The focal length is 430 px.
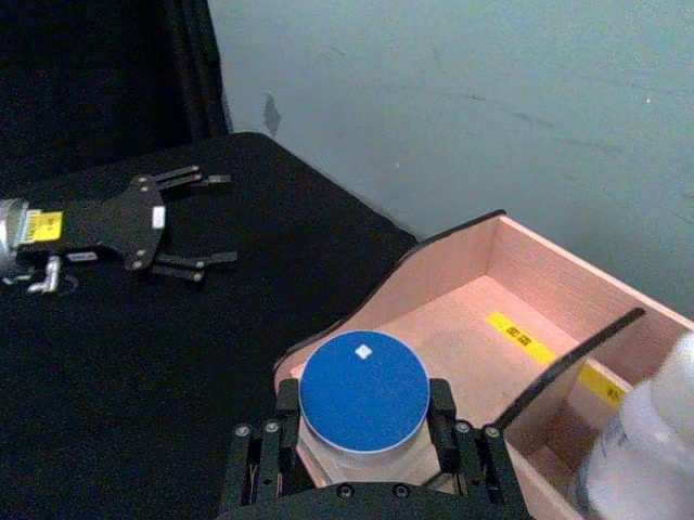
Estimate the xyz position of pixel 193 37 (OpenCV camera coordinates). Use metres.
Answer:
(-0.282, -0.418, 0.793)

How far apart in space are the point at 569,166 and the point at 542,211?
0.158 ft

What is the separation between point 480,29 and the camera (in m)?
0.35

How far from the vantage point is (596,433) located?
0.739ft

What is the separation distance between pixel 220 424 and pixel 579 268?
279 millimetres

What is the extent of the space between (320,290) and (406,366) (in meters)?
0.30

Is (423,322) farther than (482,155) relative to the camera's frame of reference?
No

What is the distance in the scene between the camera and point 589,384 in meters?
0.22

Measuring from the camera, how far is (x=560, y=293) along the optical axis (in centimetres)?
27.9

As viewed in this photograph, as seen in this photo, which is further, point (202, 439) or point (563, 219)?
point (563, 219)

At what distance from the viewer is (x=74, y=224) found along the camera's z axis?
305mm

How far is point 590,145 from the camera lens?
310mm

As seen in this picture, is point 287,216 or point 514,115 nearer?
point 514,115

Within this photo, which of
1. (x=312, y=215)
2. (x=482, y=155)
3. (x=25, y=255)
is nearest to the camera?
(x=25, y=255)

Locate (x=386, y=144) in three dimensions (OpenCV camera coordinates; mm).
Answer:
(51, -139, 513)

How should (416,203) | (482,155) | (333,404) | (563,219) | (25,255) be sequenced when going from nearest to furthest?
(333,404)
(25,255)
(563,219)
(482,155)
(416,203)

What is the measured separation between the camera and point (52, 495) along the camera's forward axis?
0.29m

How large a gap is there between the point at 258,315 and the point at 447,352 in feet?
0.69

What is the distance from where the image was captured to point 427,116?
0.44 m

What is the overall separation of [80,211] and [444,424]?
297mm

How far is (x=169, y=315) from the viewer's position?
0.43 meters

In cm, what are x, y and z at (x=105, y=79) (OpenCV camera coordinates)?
(-43.3, -32.8, 76.7)

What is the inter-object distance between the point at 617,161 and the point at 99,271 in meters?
0.52
